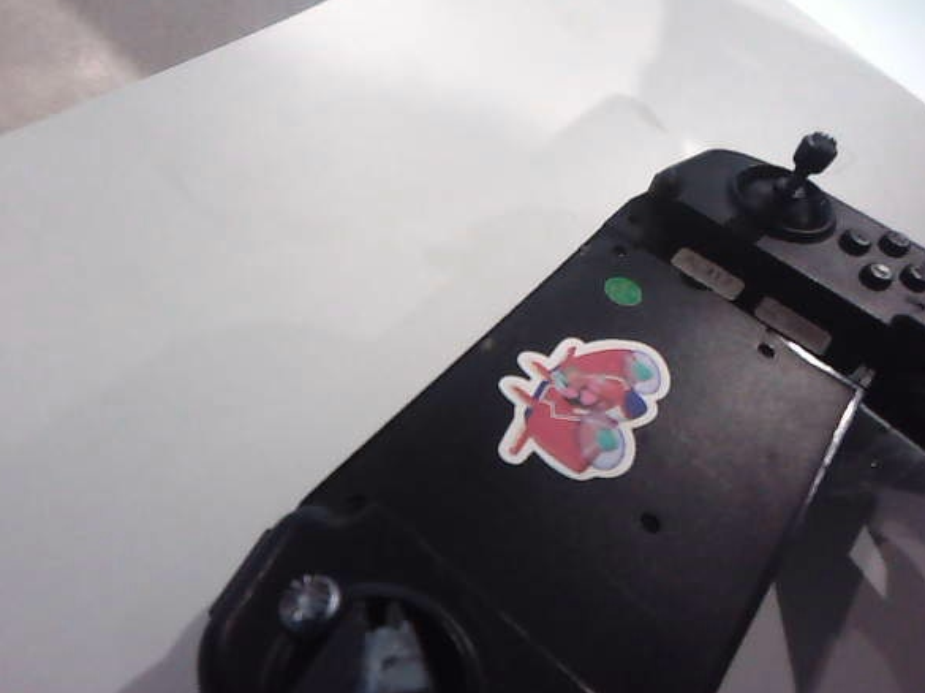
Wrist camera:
Q: Relative to the TCP, is the reddish sticker off to the right? Return a boolean.
A: True
Q: i need the depth for the reddish sticker
A rough figure will do.
A: The reddish sticker sits about 6 inches away.
